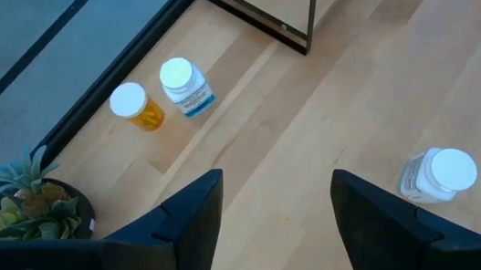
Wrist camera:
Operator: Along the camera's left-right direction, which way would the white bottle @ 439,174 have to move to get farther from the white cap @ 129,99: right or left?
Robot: right
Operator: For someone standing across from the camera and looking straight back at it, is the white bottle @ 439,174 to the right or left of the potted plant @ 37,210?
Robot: left
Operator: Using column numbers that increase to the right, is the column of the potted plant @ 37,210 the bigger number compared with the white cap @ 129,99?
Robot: no
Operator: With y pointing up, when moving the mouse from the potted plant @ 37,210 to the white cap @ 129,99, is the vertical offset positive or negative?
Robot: positive
